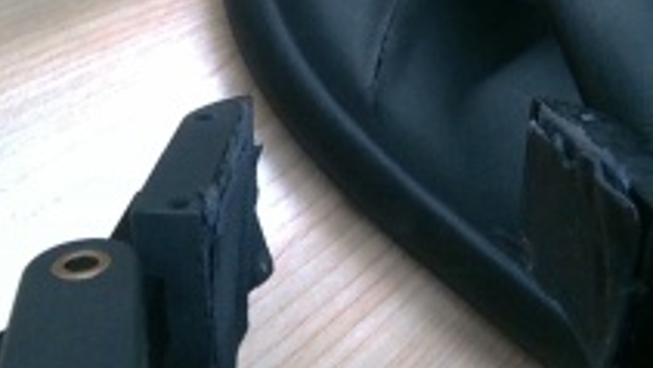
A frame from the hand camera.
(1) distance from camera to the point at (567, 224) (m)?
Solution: Its depth is about 0.094 metres.
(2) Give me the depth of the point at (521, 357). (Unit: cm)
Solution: 17.3 centimetres.
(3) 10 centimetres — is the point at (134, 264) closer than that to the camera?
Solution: yep
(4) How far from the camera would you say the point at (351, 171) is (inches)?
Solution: Looks like 6.2 inches.
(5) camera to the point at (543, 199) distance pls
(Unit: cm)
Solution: About 10.3 centimetres.
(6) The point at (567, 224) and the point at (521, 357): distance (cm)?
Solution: About 8.9 centimetres.
